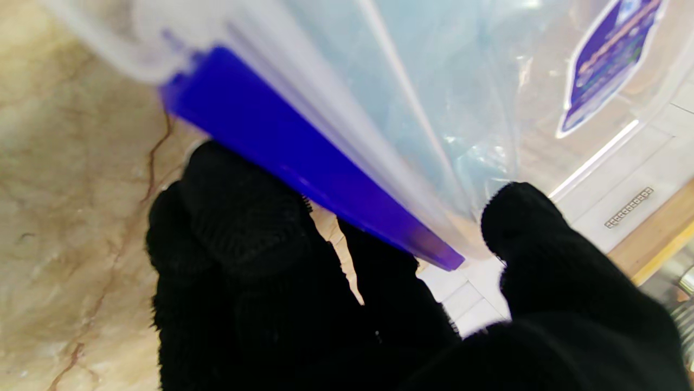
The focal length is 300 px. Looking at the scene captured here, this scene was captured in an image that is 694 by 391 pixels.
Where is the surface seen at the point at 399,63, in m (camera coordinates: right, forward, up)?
(0.020, 0.110, 0.049)

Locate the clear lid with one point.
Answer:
(434, 81)

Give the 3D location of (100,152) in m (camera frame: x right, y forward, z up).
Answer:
(-0.081, 0.097, 0.014)

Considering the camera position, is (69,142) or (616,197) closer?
(69,142)

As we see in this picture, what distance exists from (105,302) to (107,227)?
5.1cm

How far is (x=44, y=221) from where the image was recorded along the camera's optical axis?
0.335 feet

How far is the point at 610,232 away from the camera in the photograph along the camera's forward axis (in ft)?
1.232

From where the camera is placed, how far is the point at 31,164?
8.9 centimetres

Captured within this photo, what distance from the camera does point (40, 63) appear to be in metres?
0.076

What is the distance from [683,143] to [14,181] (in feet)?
2.131

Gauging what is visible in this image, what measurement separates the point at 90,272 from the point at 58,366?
0.076 meters

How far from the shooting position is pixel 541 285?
6.4cm

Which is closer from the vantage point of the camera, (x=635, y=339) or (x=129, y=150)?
(x=635, y=339)

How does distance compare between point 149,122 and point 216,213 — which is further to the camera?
point 149,122

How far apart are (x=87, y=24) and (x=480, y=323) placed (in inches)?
16.75

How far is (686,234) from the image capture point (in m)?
0.342

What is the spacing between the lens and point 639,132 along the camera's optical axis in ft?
1.386

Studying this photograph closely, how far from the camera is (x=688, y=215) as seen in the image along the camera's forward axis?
355 millimetres
